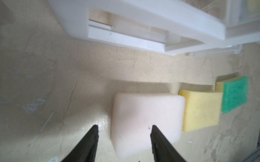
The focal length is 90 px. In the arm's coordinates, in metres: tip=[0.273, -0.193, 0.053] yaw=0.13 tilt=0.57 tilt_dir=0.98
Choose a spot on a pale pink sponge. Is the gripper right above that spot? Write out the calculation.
Pale pink sponge: at (146, 120)
Where the gripper would land: (122, 125)
Offset right in the picture: about 0.031 m
Offset up in the picture: about 0.000 m
Picture right, in the arm's axes = (cos(yaw), sin(yaw)) = (cos(0.13), sin(0.13)) = (0.992, 0.130)
Picture up, in the arm's axes = (-sin(yaw), cos(yaw)) = (-0.130, 0.992)
Move = offset right * picture right + offset up * picture up = 0.031 * (0.992, 0.130) + 0.000 * (-0.130, 0.992) = (0.031, 0.004) m
Target = tip + move = (0.273, -0.193) + (0.031, 0.004) = (0.304, -0.189) m
Distance to move = sqrt(0.031^2 + 0.004^2) = 0.031 m
Lined up (within 0.02 m)? 0.031 >= 0.02, so no
